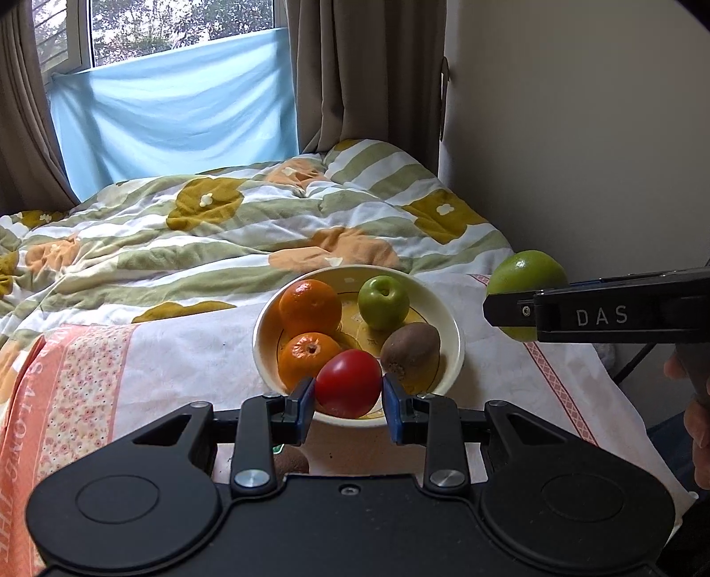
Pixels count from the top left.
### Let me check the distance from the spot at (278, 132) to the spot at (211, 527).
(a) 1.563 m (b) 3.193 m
a

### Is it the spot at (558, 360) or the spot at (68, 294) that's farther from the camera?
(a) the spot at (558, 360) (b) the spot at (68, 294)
b

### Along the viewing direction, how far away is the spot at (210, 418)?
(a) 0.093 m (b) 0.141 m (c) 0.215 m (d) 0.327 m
a

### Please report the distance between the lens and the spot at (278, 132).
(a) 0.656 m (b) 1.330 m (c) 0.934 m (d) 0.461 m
b

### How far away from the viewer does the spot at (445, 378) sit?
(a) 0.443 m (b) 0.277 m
b

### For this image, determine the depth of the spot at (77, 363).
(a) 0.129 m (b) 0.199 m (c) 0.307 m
c

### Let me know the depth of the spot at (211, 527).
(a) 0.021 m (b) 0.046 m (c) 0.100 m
b

